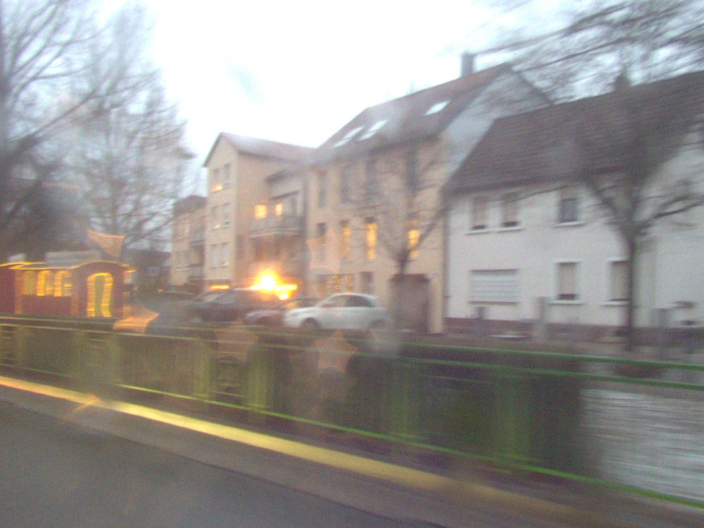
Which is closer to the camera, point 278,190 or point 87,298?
point 87,298

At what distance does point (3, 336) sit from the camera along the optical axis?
10.9 meters

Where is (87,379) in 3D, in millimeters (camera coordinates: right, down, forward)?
(-3941, 1679, 9083)

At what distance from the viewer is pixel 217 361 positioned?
708 centimetres

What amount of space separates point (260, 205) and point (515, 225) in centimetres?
2206

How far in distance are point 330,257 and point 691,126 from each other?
90.5ft

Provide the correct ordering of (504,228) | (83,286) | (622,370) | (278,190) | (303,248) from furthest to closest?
(278,190) > (303,248) > (504,228) > (83,286) > (622,370)

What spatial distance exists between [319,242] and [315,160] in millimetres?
4463

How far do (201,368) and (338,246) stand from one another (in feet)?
85.0

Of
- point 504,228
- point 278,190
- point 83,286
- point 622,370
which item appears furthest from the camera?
point 278,190

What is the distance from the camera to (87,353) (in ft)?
29.6

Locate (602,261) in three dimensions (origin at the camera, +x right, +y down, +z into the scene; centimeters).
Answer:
(921, -9, 2212)

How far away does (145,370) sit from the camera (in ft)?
26.5

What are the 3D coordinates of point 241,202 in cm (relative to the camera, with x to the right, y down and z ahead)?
(-753, -404, 4164)

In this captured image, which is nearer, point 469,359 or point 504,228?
point 469,359

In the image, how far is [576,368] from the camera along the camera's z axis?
4.21 meters

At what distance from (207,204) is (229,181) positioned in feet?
14.7

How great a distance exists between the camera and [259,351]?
6.60 metres

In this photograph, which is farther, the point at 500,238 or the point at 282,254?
the point at 282,254

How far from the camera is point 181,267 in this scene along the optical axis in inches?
2049

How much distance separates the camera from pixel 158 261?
184 feet

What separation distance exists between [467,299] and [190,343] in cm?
2041

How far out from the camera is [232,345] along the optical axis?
6.92m
